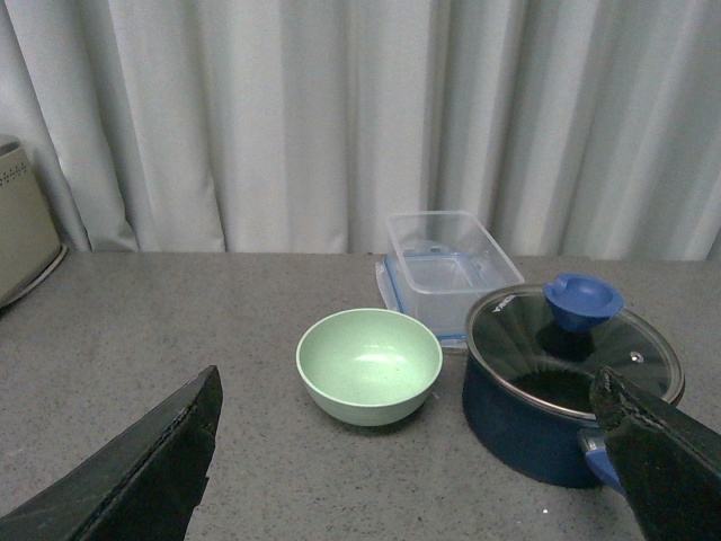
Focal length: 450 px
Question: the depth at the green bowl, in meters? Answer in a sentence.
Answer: The depth is 0.471 m.

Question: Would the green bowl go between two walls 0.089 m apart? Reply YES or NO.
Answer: NO

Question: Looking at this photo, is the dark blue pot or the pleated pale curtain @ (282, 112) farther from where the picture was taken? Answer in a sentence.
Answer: The pleated pale curtain, it's more distant.

